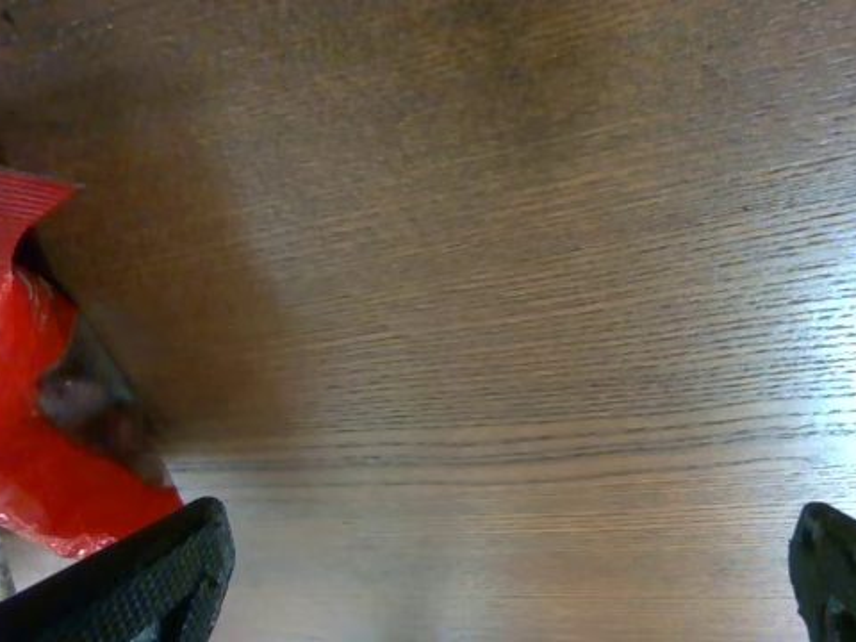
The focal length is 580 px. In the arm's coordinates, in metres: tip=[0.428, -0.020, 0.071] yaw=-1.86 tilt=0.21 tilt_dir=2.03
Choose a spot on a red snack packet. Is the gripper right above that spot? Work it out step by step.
Red snack packet: pixel (52, 491)
Going straight down, the gripper lands at: (554, 293)
Offset right in the picture ≈ -0.156 m
Offset up in the picture ≈ -0.066 m
Picture right, in the arm's axes = (cos(yaw), sin(yaw)) = (cos(-1.86), sin(-1.86)) = (-0.285, -0.958)
Picture up, in the arm's axes = (-sin(yaw), cos(yaw)) = (0.958, -0.285)
Move = offset right × picture right + offset up × picture up = -0.156 × (-0.285, -0.958) + (-0.066) × (0.958, -0.285) = (-0.019, 0.168) m
Target = tip + move = (0.428, -0.020) + (-0.019, 0.168) = (0.409, 0.148) m
Distance to move = √((-0.019)² + 0.168²) = 0.169 m
Lined up (within 0.02 m)? 0.169 ≥ 0.02, so no
